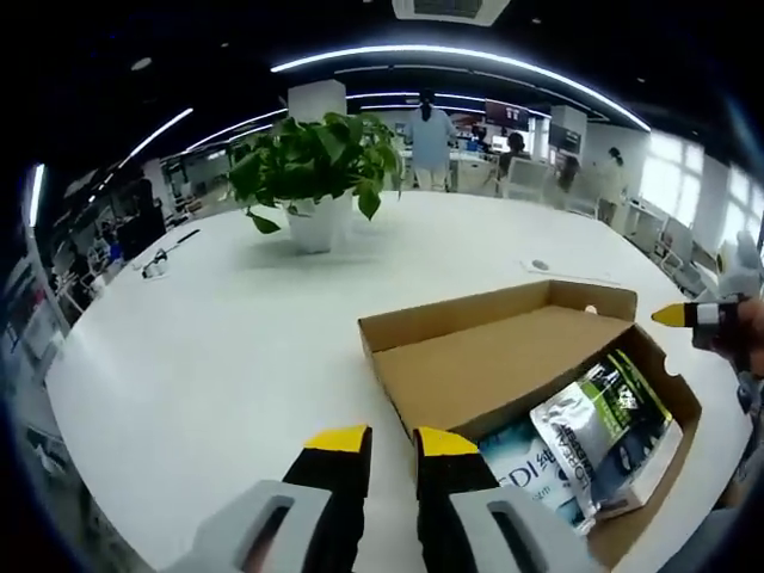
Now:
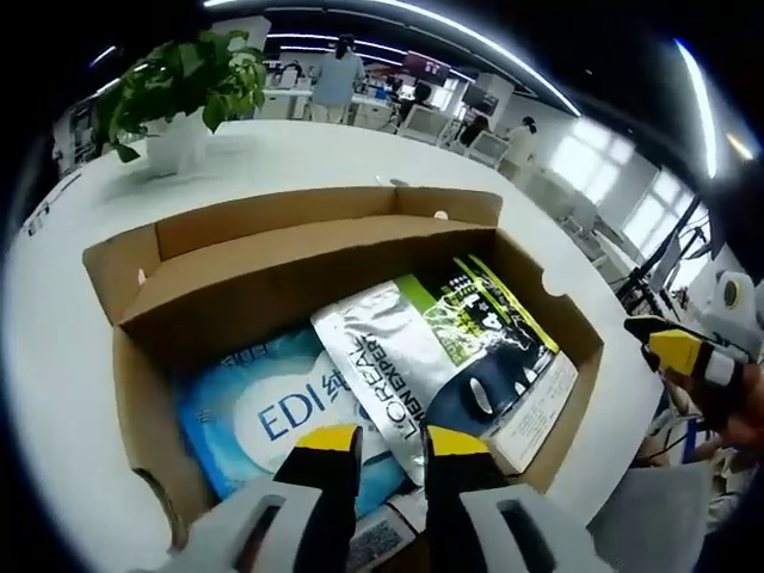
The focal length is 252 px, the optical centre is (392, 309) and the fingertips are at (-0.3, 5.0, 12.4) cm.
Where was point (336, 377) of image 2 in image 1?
[545, 455]
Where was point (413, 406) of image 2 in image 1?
[588, 468]
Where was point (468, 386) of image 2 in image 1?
[619, 452]
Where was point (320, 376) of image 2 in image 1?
[535, 454]
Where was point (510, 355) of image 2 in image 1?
[643, 427]
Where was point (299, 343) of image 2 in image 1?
[520, 433]
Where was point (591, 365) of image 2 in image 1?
[691, 427]
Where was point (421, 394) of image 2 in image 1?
[594, 460]
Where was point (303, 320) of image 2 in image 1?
[524, 416]
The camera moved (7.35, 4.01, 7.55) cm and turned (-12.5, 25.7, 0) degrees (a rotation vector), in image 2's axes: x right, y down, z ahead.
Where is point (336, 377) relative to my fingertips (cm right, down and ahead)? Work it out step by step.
Match in image 1: (545, 455)
Lens distortion: too large to triangulate
Depth by eye ≈ 13.6 cm
Right of the camera ≈ -3.2 cm
Down from the camera ≈ 3.9 cm
Offset = (right, down, depth) − fingertips = (-3.2, 3.9, 13.6) − (-0.3, 5.0, 12.4) = (-2.9, -1.1, 1.2) cm
Is that point where the fingertips would close? maybe
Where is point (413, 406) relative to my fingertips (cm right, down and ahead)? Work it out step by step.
Match in image 1: (588, 468)
Lens distortion: too large to triangulate
Depth by eye ≈ 13.4 cm
Right of the camera ≈ 1.2 cm
Down from the camera ≈ 5.5 cm
Offset = (right, down, depth) − fingertips = (1.2, 5.5, 13.4) − (-0.3, 5.0, 12.4) = (1.5, 0.5, 1.0) cm
Is that point where the fingertips would close? maybe
